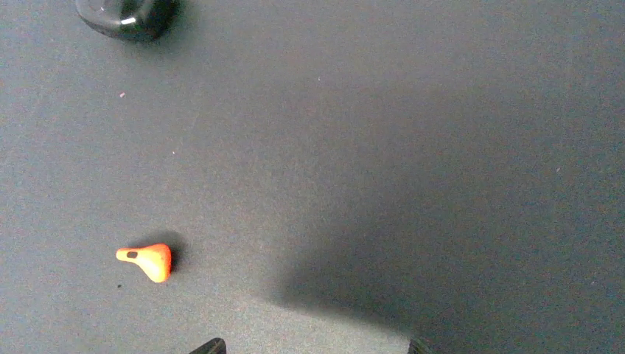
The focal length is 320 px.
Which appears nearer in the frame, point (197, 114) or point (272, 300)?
point (272, 300)

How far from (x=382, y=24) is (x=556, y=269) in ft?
0.373

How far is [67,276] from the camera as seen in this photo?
16.5cm

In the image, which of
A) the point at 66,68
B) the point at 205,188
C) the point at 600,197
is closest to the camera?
the point at 600,197

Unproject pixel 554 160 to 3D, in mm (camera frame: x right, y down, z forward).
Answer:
(86, -6, 110)

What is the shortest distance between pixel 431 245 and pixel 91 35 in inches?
8.70

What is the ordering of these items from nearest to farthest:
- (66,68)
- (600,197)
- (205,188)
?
(600,197), (205,188), (66,68)

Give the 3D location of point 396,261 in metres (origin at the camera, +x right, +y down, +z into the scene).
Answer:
(0.033, 0.031, 0.120)

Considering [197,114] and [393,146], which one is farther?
[197,114]

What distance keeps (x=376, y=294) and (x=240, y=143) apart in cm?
8.7

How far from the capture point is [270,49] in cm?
15.2

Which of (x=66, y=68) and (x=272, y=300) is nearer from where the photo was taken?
(x=272, y=300)

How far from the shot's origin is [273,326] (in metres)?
0.130

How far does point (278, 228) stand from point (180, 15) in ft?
0.423

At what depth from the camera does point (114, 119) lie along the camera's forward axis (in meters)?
0.173

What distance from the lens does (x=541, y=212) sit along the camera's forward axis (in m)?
0.109

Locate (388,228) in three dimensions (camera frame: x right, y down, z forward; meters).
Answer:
(0.030, 0.020, 0.123)

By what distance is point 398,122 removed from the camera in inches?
5.05

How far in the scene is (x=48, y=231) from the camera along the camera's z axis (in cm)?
17.4

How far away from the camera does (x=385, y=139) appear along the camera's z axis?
5.07 inches

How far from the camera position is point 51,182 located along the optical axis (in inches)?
7.08

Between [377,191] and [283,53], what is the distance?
78mm

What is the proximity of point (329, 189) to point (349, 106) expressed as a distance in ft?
0.120
